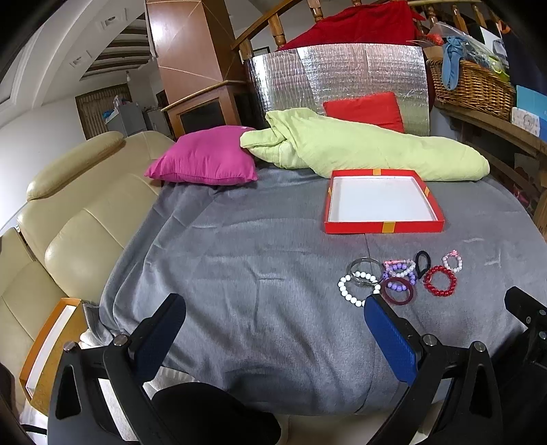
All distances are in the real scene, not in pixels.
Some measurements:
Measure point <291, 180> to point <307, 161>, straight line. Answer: 4.3 inches
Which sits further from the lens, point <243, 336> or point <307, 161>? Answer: point <307, 161>
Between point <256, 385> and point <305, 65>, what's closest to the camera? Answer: point <256, 385>
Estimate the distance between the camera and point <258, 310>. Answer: 12.8 inches
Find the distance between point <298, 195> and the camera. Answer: 23.2 inches
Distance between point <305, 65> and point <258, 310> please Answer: 46.3 inches
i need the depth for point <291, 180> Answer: 27.2 inches
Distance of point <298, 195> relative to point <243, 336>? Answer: 16.3 inches
